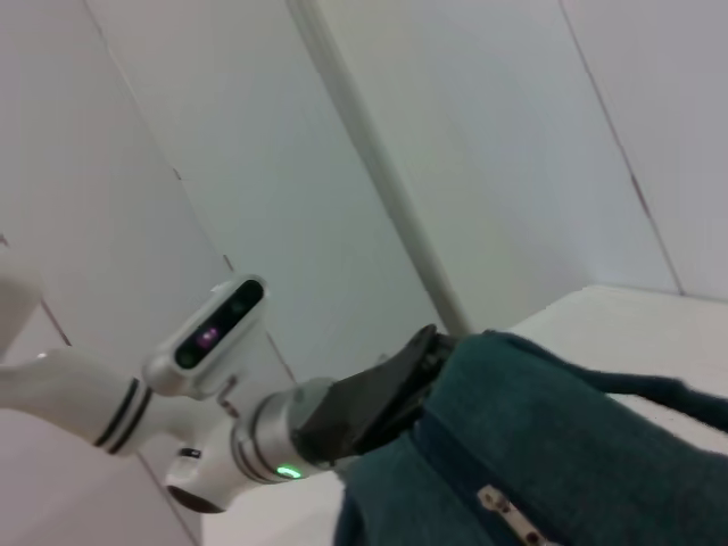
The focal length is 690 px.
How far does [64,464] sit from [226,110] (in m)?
0.808

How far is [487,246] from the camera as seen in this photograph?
1186 millimetres

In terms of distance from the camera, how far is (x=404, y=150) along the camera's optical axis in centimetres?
130.9

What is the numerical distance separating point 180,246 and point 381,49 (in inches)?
23.15

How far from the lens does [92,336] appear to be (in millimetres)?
1422

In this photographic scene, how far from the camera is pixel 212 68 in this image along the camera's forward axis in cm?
136.4

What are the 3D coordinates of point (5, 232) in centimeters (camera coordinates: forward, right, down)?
(136.2, -71.8, -8.4)

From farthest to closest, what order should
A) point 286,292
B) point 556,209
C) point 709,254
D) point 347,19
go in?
point 286,292, point 347,19, point 556,209, point 709,254

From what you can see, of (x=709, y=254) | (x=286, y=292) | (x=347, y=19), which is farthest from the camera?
(x=286, y=292)

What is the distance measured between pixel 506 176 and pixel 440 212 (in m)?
0.317

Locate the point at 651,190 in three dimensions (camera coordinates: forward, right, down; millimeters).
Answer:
(722, 291, -89)

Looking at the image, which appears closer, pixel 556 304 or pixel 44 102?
pixel 556 304

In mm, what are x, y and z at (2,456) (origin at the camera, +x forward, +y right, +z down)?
(1428, -758, 372)

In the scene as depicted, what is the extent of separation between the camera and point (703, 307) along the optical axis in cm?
72.8

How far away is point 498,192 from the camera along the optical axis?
1.042 metres

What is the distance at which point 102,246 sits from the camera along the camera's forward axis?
1405 mm

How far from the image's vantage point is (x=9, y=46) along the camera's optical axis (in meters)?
1.322

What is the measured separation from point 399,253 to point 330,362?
283mm

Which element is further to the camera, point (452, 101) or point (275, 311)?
point (275, 311)

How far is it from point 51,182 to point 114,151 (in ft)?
0.440

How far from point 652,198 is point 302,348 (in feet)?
3.009

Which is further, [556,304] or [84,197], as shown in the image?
[84,197]

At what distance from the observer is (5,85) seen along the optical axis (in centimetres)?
133.0
